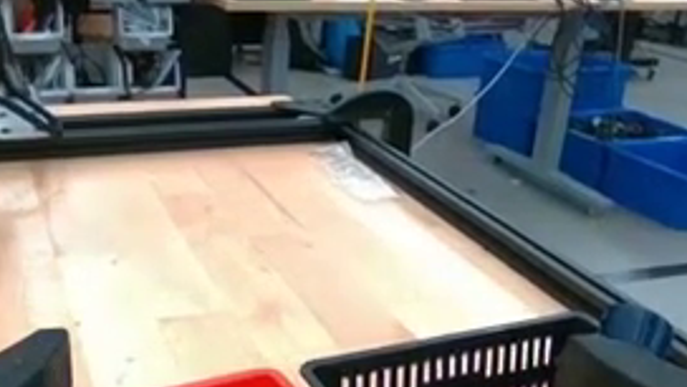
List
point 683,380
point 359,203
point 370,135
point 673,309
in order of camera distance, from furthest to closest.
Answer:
1. point 673,309
2. point 370,135
3. point 359,203
4. point 683,380

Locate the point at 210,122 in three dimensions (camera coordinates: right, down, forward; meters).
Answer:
(-0.131, -0.069, 0.786)

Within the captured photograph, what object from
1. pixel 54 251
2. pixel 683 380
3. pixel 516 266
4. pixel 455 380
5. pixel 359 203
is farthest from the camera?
pixel 359 203

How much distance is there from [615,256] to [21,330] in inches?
101.15

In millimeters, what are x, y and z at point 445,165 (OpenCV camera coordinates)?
(407, -112, 3479)

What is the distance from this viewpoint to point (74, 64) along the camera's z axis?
7.457 feet

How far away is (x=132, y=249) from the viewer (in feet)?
1.799

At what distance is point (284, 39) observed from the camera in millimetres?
2699

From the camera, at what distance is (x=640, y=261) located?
2753 millimetres

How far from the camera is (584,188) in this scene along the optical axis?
318.5cm

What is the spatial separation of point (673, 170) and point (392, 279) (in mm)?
2735

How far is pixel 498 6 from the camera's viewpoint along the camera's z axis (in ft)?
8.677

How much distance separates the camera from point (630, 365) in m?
0.094

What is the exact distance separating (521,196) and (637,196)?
40.1 cm

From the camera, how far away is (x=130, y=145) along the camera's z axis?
732 millimetres

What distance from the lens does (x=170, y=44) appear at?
2.358 meters

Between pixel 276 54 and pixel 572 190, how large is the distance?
4.046ft

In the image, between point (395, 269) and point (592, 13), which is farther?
point (592, 13)

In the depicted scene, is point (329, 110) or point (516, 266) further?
point (329, 110)

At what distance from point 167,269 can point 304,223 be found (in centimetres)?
13.0

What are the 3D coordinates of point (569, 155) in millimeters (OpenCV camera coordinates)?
(866, -145, 3349)

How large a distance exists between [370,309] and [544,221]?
2599 mm

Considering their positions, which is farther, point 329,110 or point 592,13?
point 592,13
